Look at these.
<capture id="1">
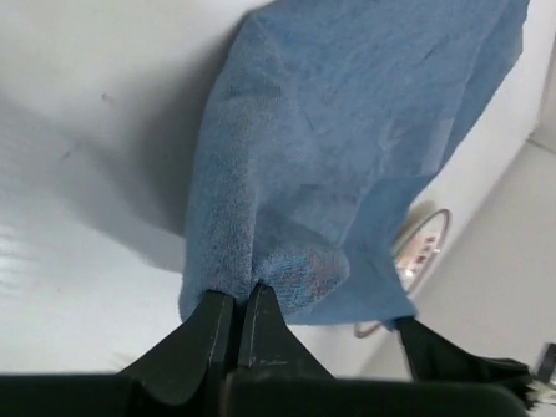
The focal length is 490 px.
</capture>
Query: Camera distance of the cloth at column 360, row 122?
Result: 31 centimetres.
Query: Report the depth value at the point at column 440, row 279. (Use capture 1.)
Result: 96 centimetres.
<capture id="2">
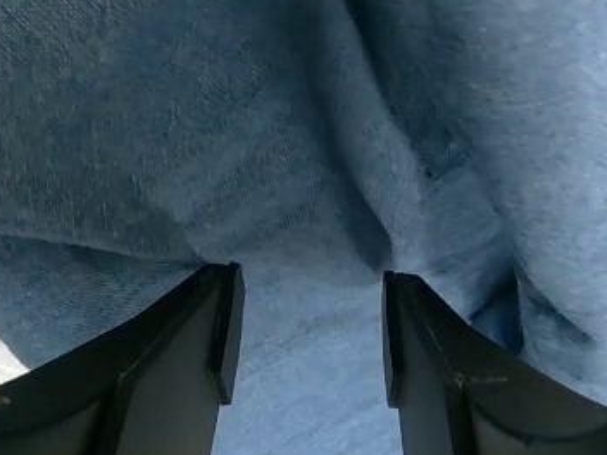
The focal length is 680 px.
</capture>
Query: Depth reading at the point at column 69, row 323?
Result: 14 centimetres.
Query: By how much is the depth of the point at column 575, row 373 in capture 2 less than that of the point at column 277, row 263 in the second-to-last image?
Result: 4 centimetres.
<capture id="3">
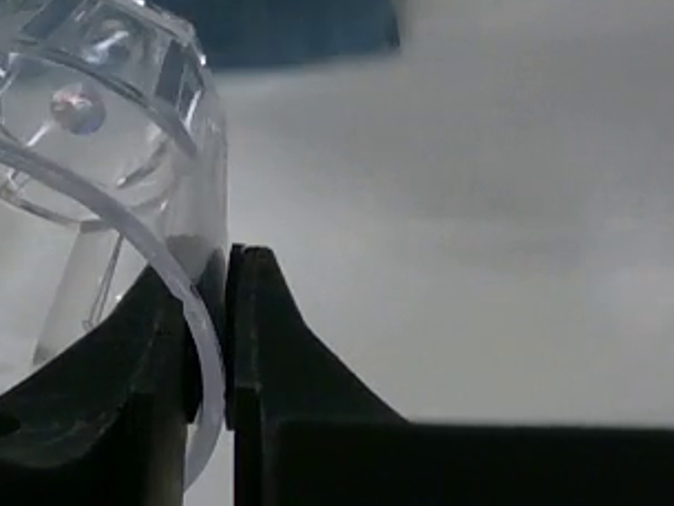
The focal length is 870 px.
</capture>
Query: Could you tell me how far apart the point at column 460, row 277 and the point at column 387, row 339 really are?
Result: 3 centimetres.
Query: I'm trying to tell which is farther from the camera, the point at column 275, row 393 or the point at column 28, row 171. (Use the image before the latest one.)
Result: The point at column 275, row 393.
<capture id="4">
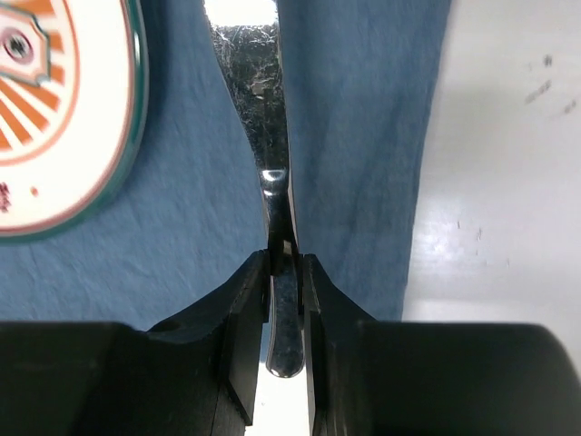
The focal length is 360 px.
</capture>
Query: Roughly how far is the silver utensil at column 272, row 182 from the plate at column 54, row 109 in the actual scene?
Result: 11 centimetres.
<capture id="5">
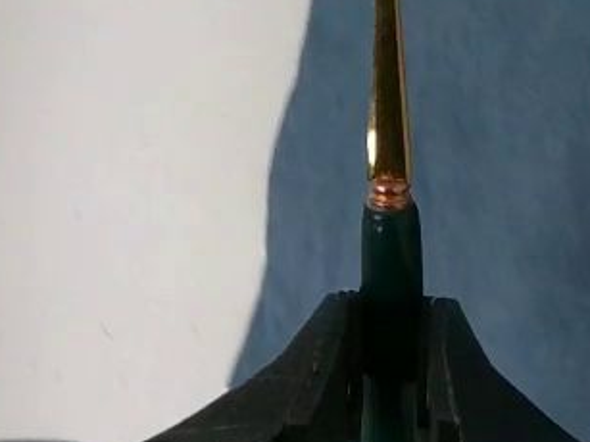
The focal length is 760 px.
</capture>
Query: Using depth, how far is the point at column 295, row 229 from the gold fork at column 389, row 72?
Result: 14 centimetres.
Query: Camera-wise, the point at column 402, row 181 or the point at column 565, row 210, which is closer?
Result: The point at column 402, row 181.
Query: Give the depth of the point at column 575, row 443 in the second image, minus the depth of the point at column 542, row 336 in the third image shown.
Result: -26 centimetres.
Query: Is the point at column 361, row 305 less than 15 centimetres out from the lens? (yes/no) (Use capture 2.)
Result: No.
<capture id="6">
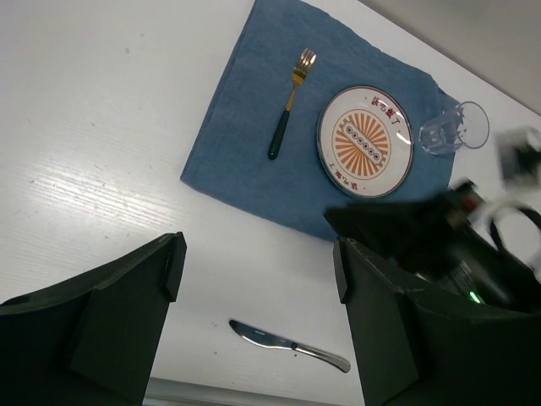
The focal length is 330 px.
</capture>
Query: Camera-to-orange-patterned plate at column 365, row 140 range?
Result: 58 centimetres.
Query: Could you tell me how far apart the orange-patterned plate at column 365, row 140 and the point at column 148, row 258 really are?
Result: 53 centimetres.
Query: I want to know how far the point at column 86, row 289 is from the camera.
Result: 8 centimetres.
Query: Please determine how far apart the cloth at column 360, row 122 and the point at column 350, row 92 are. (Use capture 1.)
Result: 3 centimetres.
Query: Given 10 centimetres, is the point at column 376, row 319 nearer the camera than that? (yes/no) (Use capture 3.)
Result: No.
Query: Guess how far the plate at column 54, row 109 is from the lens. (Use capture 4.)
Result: 16 centimetres.
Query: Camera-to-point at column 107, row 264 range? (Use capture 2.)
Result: 13 centimetres.
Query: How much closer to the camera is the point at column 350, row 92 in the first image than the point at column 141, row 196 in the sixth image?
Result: 16 centimetres.
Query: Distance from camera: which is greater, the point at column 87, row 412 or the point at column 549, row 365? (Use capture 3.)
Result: The point at column 549, row 365.
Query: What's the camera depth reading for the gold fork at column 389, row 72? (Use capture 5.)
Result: 12 centimetres.
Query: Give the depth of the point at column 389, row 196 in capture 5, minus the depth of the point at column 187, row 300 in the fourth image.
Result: -7 centimetres.
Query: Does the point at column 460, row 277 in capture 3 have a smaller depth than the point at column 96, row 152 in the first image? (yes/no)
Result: No.
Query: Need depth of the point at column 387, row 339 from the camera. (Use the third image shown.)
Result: 31 centimetres.
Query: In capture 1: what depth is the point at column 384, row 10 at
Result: 27 centimetres.
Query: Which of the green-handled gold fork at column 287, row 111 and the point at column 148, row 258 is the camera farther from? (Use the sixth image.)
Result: The green-handled gold fork at column 287, row 111.
